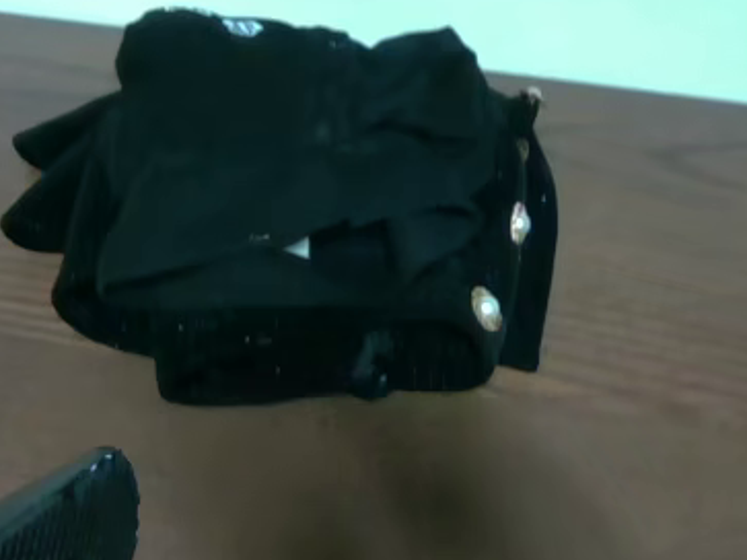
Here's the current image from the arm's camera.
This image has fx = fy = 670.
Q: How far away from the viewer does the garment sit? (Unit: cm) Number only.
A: 37.0
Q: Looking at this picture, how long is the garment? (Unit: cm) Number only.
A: 33.4
